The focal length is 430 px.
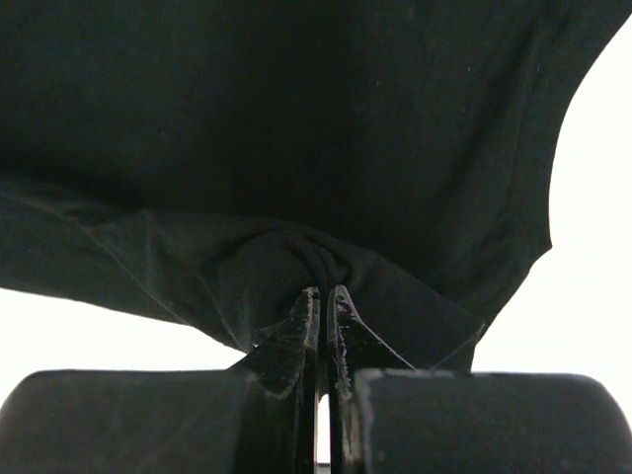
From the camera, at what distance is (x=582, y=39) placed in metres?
0.240

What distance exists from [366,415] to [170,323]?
0.860 ft

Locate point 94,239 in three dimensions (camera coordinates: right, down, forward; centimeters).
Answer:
(-12.1, 0.1, 23.6)

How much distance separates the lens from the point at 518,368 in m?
0.302

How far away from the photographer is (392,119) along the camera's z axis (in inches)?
9.75

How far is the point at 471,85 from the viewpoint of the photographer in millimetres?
245

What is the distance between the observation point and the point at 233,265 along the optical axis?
0.204 meters

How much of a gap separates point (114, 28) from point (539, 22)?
0.762ft

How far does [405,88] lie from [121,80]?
0.513ft

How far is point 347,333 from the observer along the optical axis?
0.318 ft

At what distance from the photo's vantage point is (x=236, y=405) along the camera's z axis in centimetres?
3.2

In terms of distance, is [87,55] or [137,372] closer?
[137,372]

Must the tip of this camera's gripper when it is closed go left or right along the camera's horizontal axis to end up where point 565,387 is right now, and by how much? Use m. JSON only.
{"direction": "right", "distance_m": 0.016}

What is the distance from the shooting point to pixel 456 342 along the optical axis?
0.227 m

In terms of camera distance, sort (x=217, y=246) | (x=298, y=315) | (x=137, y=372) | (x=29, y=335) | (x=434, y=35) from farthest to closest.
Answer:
(x=29, y=335) → (x=434, y=35) → (x=217, y=246) → (x=298, y=315) → (x=137, y=372)

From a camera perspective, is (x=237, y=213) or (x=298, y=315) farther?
(x=237, y=213)

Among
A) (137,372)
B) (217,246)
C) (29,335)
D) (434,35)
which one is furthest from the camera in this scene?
(29,335)

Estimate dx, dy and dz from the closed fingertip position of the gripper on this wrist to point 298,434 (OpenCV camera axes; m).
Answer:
(-0.005, 0.004, -0.098)

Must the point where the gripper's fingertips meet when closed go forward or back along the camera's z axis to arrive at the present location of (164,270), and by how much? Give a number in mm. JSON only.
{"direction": "forward", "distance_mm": 71}

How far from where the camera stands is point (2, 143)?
237 millimetres

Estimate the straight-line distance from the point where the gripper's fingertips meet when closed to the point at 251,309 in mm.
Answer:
53

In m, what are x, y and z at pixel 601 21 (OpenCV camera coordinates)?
(0.163, -0.123, 0.238)

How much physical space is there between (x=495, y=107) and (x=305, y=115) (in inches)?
4.39

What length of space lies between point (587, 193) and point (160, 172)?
0.868 ft

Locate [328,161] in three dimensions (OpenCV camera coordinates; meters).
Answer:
(0.007, -0.044, 0.252)

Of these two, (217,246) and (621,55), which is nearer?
(217,246)

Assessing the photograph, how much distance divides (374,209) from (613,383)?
23.3cm
